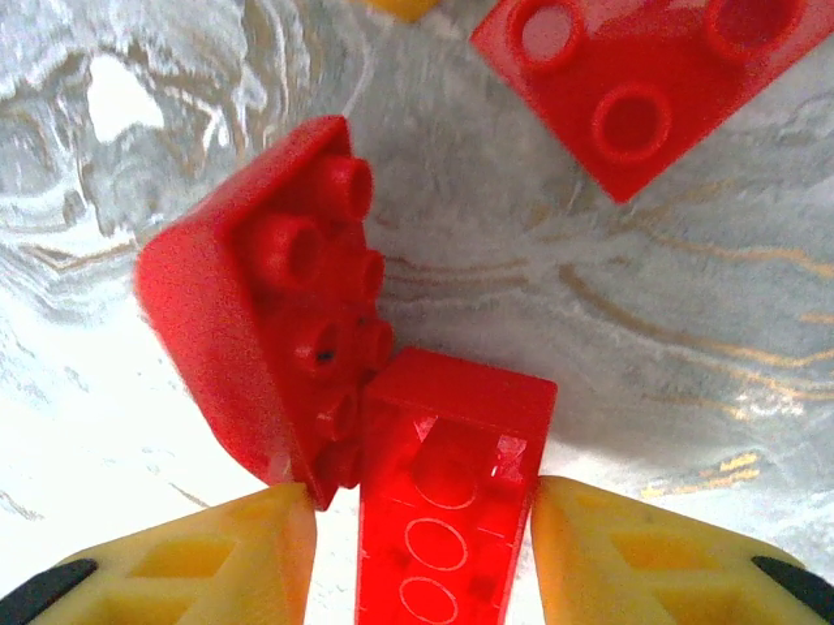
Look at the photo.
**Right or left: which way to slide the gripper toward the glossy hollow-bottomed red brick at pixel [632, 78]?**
right

